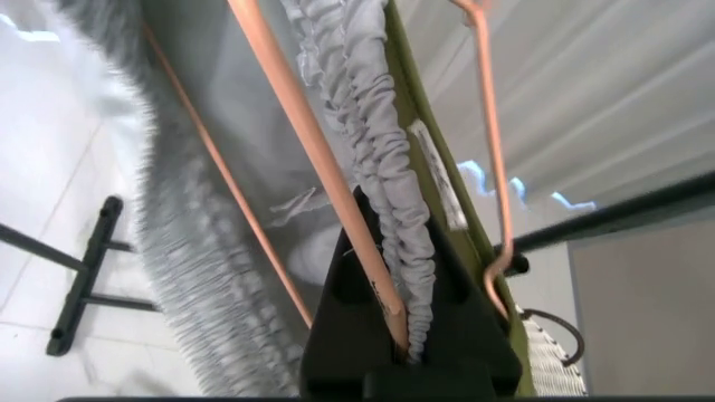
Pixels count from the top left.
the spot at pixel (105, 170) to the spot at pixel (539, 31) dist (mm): 1215
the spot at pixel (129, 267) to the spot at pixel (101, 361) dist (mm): 239
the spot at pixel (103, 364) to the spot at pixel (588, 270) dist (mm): 1630
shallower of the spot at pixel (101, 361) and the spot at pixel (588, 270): spot at pixel (101, 361)
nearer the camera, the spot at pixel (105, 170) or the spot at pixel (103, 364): spot at pixel (103, 364)
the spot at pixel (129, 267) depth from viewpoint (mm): 989
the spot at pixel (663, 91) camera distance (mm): 865
